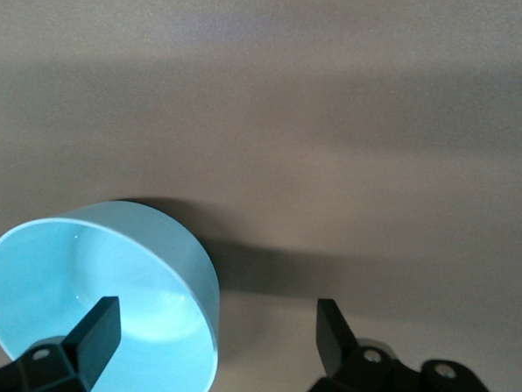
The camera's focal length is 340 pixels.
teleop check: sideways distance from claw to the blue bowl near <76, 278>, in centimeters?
9.0cm to the left

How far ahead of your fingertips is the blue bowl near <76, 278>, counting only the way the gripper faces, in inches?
approximately 1.6in

